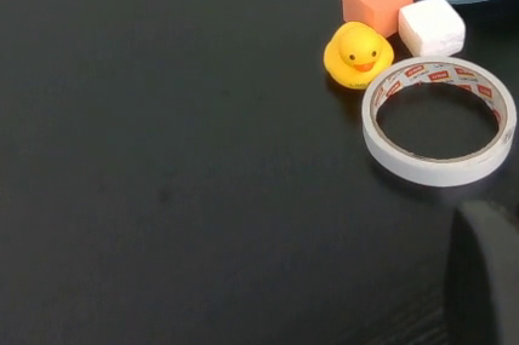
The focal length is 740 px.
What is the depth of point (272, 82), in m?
0.522
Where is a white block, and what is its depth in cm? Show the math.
Location: (432, 28)
Edge pixels: (399, 27), (463, 25)
Size in pixels = sqrt((463 - 399)^2 + (27 - 25)^2) = 64 px
Real size: about 4.3 cm
Distance = focal length * real size / size in pixels = 740 * 4.3 / 64 = 49.7 cm
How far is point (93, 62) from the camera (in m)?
0.560
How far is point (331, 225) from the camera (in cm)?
43.8
